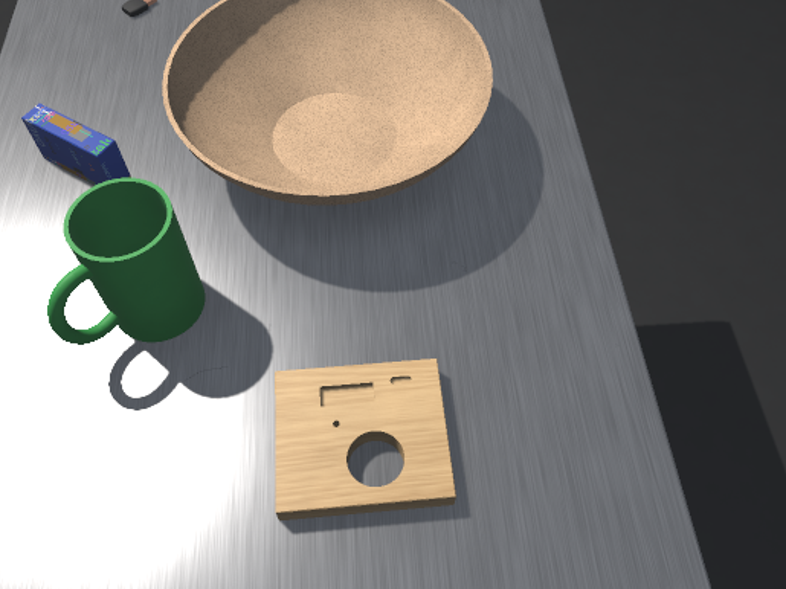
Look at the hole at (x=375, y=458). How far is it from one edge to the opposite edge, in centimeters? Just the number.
3.6
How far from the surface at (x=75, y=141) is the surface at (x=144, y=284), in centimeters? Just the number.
16.8
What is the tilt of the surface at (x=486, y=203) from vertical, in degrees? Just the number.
90
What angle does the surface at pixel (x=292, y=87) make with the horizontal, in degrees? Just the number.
33
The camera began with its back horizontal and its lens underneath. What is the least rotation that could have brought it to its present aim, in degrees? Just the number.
32
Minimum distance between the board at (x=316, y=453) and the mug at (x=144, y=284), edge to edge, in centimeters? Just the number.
7.8
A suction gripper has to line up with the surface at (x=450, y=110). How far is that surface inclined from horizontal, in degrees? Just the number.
43
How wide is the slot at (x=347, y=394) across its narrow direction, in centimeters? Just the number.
1.4
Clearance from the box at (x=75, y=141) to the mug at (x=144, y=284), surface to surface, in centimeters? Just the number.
7.9
